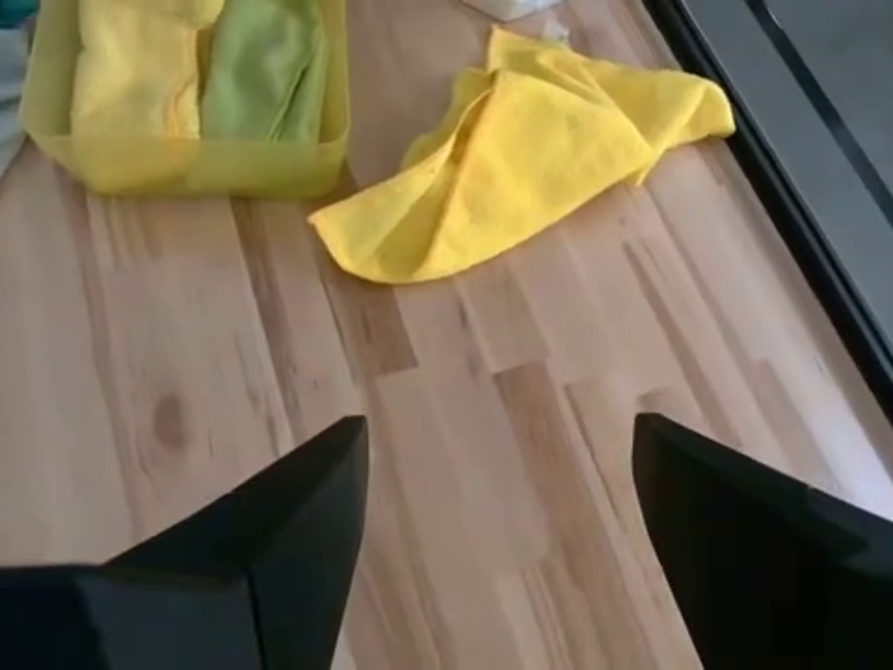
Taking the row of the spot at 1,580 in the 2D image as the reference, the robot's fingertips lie above it.
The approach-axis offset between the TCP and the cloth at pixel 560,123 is 36.3 centimetres.
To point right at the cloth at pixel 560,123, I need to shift 7.1 centimetres right and 4.7 centimetres up.
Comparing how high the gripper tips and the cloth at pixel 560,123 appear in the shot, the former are lower.
